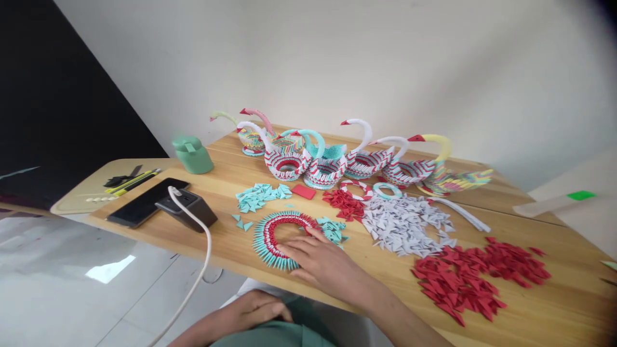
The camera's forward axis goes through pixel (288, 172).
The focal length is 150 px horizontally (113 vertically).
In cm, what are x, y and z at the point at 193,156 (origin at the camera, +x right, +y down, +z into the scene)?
(-25.2, -5.7, 40.0)

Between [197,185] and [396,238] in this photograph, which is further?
[197,185]

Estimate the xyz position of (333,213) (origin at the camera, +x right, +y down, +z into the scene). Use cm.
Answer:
(11.7, 14.0, 39.1)

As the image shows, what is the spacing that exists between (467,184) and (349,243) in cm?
41.8

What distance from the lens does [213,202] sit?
38.7cm

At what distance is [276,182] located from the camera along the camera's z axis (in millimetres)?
457

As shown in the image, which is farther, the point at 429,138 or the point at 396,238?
the point at 429,138

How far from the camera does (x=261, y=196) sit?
40.5cm

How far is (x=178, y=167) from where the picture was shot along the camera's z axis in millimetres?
499

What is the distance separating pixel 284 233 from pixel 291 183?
18.4 centimetres

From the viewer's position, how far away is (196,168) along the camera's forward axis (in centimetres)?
43.1

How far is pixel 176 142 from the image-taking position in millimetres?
379

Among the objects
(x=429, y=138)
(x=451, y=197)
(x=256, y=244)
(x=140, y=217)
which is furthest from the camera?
(x=451, y=197)

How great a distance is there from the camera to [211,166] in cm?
48.3

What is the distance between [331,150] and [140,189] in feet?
1.936

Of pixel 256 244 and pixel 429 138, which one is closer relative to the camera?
pixel 256 244

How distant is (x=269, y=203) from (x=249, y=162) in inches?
8.89

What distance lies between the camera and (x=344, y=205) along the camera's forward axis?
1.332ft

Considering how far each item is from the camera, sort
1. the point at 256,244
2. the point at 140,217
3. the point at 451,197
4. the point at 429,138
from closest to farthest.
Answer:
1. the point at 256,244
2. the point at 140,217
3. the point at 429,138
4. the point at 451,197

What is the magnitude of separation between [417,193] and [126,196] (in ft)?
2.693

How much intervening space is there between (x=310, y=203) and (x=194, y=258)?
290mm

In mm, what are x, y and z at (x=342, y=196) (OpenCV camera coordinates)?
(149, 86, 417)

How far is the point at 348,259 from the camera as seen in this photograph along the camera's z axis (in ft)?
0.788
